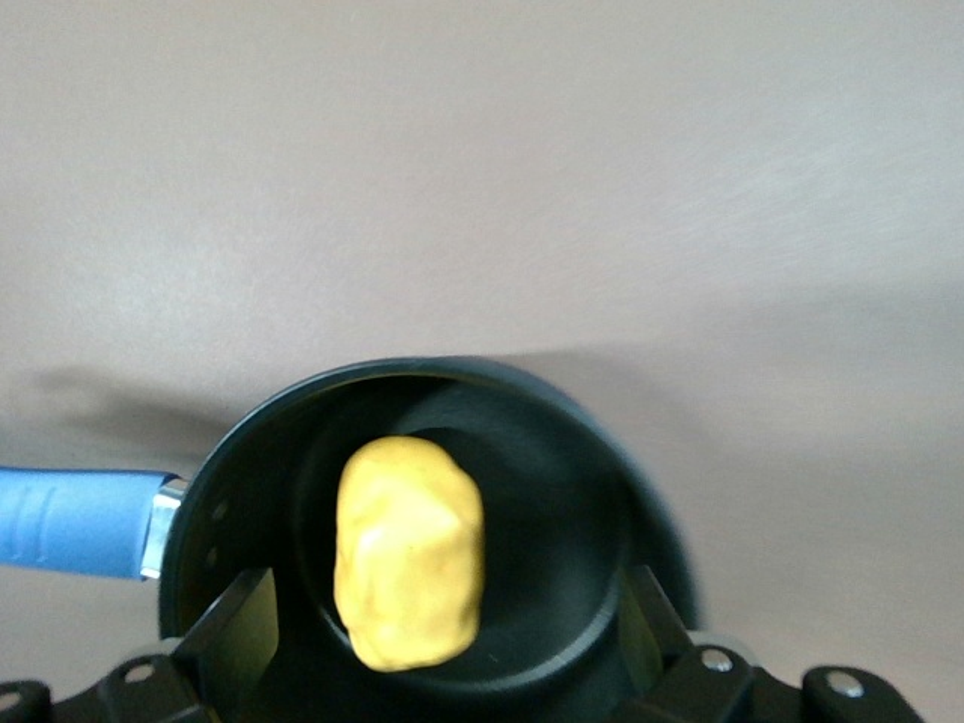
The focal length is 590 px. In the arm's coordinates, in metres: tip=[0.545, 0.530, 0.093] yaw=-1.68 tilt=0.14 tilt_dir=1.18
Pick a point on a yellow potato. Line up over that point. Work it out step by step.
Yellow potato: at (410, 576)
Where the gripper would land: (465, 534)
Error right in the picture ≈ -0.018 m
Error up in the picture ≈ -0.012 m
Picture right, in the arm's axes = (cos(yaw), sin(yaw)) = (cos(-1.68), sin(-1.68)) = (-0.109, -0.994)
Picture up, in the arm's axes = (-sin(yaw), cos(yaw)) = (0.994, -0.109)
Move = error right × picture right + error up × picture up = -0.018 × (-0.109, -0.994) + (-0.012) × (0.994, -0.109) = (-0.010, 0.019) m
New position = tip + move = (0.545, 0.530) + (-0.010, 0.019) = (0.535, 0.549) m
Distance to move = √((-0.010)² + 0.019²) = 0.021 m
Already lined up (within 0.02 m)? 0.021 ≥ 0.02, so no
